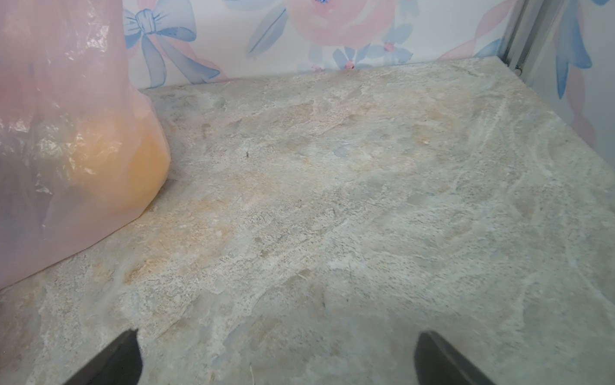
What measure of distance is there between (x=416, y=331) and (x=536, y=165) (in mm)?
183

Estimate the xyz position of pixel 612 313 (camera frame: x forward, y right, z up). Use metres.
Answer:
(0.188, 0.174, -0.064)

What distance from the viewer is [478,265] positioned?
0.21m

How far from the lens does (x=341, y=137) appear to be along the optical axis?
0.31m

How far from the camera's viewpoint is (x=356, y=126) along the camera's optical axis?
320 millimetres

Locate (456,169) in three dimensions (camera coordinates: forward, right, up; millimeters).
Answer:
(269, 129, 19)

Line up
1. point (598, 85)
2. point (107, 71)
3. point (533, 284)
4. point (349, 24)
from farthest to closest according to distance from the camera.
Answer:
point (349, 24)
point (598, 85)
point (533, 284)
point (107, 71)

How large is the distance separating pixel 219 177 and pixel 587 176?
0.31m

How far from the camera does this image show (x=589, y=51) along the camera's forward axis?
1.111ft

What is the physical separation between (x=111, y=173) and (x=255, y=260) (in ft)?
0.41

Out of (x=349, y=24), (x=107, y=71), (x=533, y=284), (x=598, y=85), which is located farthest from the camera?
(x=349, y=24)

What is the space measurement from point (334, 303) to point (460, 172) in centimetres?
15.9

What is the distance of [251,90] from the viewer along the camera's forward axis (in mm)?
386

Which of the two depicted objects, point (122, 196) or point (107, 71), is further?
point (122, 196)

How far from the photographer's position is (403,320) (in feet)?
0.62

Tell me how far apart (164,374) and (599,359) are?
0.24 metres

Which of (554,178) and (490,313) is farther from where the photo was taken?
(554,178)

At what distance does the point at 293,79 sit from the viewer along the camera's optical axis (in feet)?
1.30

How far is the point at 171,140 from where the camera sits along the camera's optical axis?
1.068 feet

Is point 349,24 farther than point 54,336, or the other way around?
point 349,24

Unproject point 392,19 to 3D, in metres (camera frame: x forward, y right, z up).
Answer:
(0.402, 0.113, 0.220)

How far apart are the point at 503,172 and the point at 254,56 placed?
344 mm

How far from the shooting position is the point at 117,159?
8.02 inches
